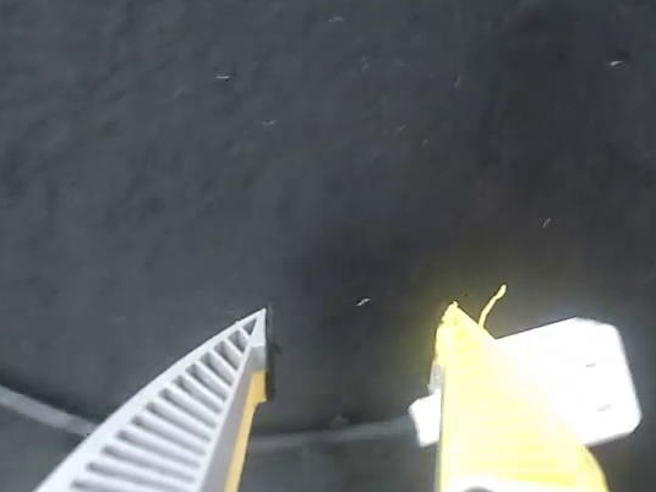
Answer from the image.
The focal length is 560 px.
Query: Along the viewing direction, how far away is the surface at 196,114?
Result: 0.158 meters
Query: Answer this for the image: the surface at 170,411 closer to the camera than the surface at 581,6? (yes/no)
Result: yes
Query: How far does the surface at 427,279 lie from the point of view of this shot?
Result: 0.163 meters
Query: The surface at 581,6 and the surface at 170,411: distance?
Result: 0.163 meters
